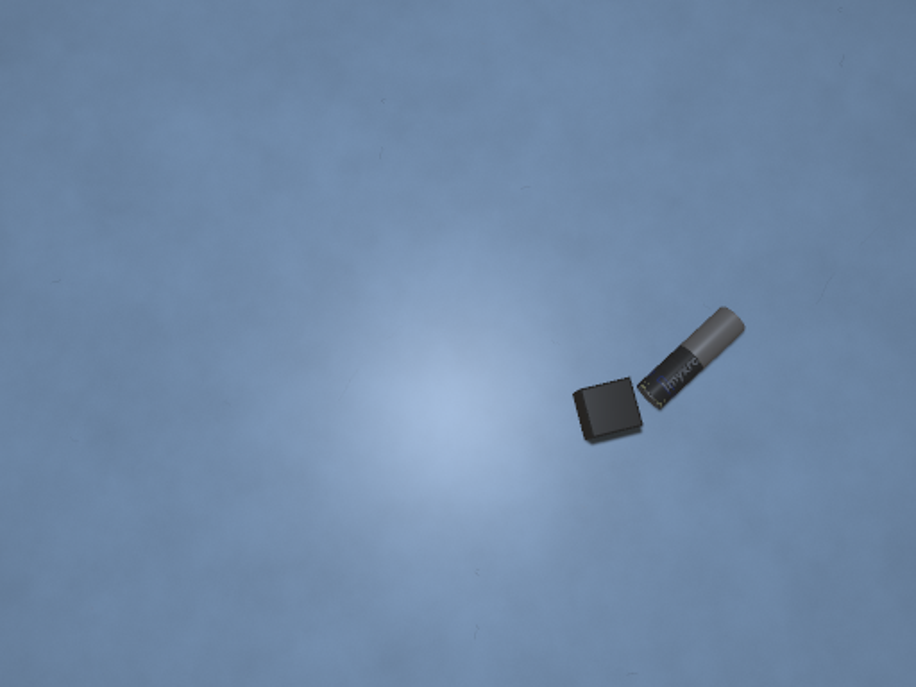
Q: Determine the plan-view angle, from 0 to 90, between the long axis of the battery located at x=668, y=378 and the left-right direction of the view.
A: ~42°
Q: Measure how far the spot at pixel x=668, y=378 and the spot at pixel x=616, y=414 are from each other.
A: ~40 mm
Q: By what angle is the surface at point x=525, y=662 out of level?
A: ~0°
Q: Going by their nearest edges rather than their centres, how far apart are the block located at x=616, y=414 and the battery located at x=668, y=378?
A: ~7 mm
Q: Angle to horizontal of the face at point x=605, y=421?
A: ~0°
